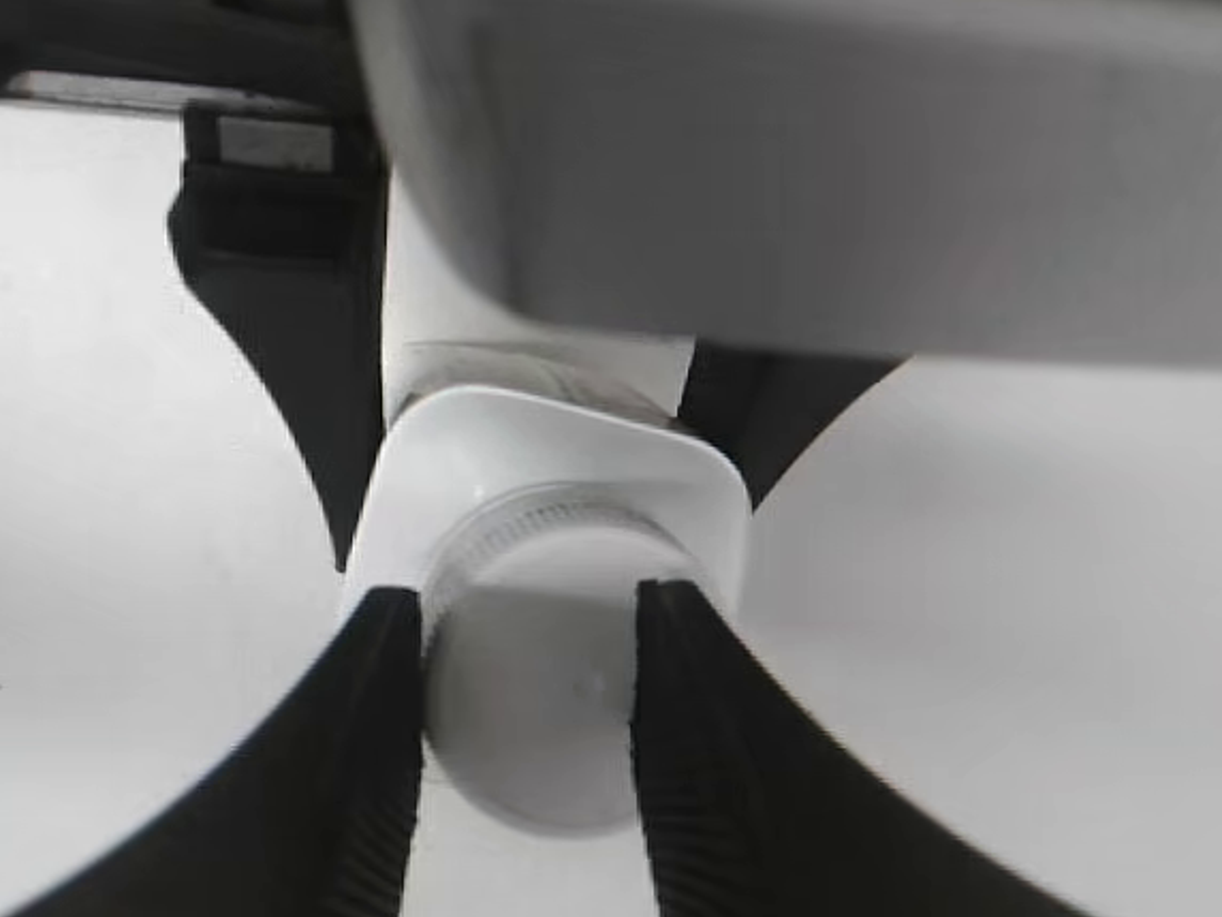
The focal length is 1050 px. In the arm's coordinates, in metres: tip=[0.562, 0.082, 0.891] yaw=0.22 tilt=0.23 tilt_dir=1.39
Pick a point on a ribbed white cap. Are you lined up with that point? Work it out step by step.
Ribbed white cap: at (528, 667)
Where the gripper would land: (532, 666)
Error right in the picture: about -0.001 m
Error up in the picture: about 0.003 m
Picture right, in the arm's axes = (cos(yaw), sin(yaw)) = (cos(0.22), sin(0.22)) = (0.976, 0.218)
Picture up, in the arm's axes = (-sin(yaw), cos(yaw)) = (-0.218, 0.976)
Move = error right * picture right + error up * picture up = -0.001 * (0.976, 0.218) + 0.003 * (-0.218, 0.976) = (-0.002, 0.003) m
New position = tip + move = (0.562, 0.082) + (-0.002, 0.003) = (0.560, 0.085) m
Distance to move = sqrt((-0.002)^2 + 0.003^2) = 0.004 m
Lined up (within 0.02 m)? 0.004 < 0.02, so yes
